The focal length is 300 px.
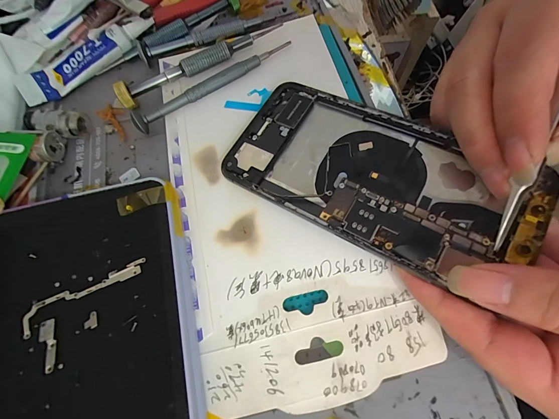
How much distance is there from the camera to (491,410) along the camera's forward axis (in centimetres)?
12.9

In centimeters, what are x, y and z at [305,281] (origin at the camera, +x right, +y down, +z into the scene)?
(1.3, 3.6, 14.7)

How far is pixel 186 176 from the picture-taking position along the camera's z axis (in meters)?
0.18

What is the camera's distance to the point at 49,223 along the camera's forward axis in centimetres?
15.9

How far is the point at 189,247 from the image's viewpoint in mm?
162

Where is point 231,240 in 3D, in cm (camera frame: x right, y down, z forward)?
(-2.6, 1.7, 16.1)

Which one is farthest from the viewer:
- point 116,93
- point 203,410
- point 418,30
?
point 418,30

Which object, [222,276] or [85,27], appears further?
[85,27]

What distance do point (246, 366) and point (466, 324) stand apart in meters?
0.10

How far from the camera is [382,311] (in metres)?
0.14

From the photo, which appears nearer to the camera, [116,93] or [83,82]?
[116,93]

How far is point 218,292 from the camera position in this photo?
15.2 centimetres

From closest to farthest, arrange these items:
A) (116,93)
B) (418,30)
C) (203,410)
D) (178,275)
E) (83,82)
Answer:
(203,410)
(178,275)
(116,93)
(83,82)
(418,30)

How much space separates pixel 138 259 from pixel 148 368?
52 millimetres

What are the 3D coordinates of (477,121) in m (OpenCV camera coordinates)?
(0.090, -0.040, 0.135)

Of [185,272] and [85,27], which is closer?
[185,272]

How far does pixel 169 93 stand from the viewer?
0.687 feet

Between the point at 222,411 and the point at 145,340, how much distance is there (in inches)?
1.86

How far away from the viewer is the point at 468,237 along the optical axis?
135 millimetres

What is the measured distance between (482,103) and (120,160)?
208mm

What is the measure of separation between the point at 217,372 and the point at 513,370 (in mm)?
120

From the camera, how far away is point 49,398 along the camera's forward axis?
0.13 metres

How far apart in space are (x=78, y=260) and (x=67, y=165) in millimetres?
78
